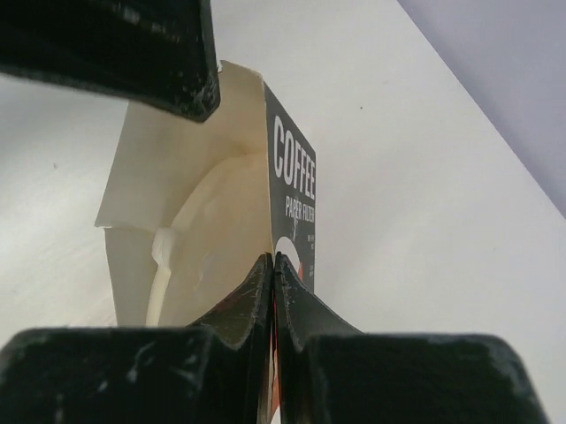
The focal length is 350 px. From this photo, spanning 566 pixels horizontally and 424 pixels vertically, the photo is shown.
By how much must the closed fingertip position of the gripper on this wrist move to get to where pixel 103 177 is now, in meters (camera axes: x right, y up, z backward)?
(-0.174, 0.058, -0.191)

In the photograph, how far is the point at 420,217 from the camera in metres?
0.430

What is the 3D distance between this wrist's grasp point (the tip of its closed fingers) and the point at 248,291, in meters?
0.050

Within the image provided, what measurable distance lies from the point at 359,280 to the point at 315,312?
1.059 ft

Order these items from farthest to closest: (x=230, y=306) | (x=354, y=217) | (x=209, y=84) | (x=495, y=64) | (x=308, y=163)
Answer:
(x=495, y=64), (x=354, y=217), (x=308, y=163), (x=209, y=84), (x=230, y=306)

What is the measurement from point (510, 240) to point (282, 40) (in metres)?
0.398

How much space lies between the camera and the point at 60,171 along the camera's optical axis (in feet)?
1.086

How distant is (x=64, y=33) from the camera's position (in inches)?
3.20

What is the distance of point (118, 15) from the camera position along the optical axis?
0.277 feet

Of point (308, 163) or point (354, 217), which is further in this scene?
point (354, 217)

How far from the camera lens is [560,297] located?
470mm

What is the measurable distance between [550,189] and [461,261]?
0.648 feet

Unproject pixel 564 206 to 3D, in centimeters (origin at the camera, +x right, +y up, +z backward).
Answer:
(40.7, 1.2, -49.5)

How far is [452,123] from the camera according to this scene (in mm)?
468

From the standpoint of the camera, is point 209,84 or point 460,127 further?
point 460,127

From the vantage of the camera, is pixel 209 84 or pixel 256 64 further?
pixel 256 64

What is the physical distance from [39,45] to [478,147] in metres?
0.515

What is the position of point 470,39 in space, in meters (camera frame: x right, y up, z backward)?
(0.247, 0.232, -0.452)

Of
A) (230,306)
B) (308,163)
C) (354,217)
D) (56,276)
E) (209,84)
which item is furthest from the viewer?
(354,217)

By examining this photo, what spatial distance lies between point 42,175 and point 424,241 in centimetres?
42.2

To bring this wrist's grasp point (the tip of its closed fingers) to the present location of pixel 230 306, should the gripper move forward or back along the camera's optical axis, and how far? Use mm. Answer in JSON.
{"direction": "back", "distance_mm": 60}

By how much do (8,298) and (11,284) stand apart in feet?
0.038

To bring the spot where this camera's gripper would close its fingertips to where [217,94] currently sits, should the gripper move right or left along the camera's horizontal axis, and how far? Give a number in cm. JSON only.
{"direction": "left", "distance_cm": 1.9}

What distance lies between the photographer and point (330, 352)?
1.28 inches

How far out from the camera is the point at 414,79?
0.463 metres

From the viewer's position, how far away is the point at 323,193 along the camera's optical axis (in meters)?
0.400

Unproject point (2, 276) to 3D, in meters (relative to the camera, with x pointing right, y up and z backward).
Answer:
(-0.249, -0.055, -0.304)
